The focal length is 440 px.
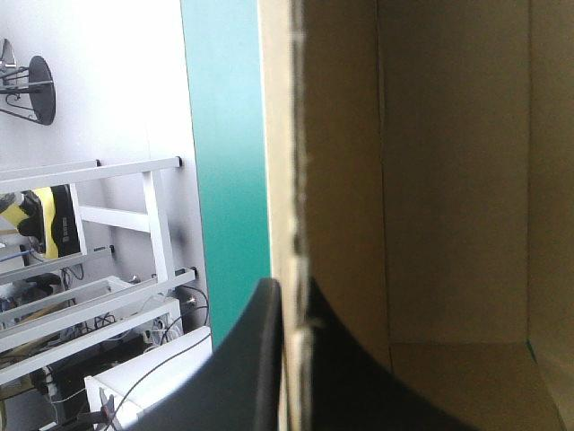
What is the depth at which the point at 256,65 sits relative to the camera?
0.507m

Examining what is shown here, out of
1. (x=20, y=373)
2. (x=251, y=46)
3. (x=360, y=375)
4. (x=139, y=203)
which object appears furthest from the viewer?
(x=139, y=203)

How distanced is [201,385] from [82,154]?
3.246 m

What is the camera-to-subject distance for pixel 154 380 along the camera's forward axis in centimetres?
165.2

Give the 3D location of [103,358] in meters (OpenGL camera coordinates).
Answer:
(-0.826, -0.762, -2.061)

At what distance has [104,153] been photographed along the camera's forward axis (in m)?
2.773

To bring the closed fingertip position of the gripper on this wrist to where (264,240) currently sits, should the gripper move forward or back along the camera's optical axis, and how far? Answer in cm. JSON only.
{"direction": "forward", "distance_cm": 42.8}

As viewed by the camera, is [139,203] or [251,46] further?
[139,203]

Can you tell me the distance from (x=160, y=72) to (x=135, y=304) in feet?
3.784

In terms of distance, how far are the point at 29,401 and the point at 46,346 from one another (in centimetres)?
28.9

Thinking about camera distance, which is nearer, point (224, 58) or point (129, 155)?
point (224, 58)

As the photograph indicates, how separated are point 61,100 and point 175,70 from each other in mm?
1458

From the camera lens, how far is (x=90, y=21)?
262.4cm

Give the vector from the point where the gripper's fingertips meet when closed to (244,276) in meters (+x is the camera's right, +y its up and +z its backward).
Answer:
(-0.053, -0.078, -0.467)

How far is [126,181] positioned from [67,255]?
85.2cm

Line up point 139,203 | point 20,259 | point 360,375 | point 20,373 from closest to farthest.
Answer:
point 360,375
point 20,373
point 139,203
point 20,259

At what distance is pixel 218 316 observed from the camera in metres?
0.643

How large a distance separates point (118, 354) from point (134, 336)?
11.1cm

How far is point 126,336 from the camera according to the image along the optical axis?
216.9 cm

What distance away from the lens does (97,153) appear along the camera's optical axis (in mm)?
2847

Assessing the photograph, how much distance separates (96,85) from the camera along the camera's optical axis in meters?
2.702

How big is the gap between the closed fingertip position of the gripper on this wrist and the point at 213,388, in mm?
52

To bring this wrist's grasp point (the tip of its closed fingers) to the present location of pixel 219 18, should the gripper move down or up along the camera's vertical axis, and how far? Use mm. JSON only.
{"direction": "up", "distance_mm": 242}

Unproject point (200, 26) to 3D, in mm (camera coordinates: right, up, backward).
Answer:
(-105, 211, -565)

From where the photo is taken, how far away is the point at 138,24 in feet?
7.393

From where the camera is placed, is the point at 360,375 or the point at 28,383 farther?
the point at 28,383

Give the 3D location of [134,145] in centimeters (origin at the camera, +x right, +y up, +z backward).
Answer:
(-83.2, 26.9, -248.5)
